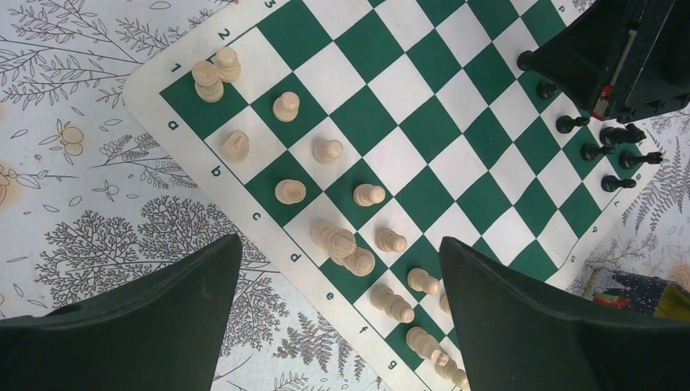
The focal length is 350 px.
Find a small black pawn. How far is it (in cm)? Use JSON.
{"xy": [590, 152], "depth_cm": 30.5}
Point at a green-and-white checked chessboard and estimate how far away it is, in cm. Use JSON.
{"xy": [408, 81], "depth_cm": 25.7}
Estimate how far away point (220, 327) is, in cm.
12.4
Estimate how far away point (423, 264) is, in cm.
26.4
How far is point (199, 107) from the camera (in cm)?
21.6
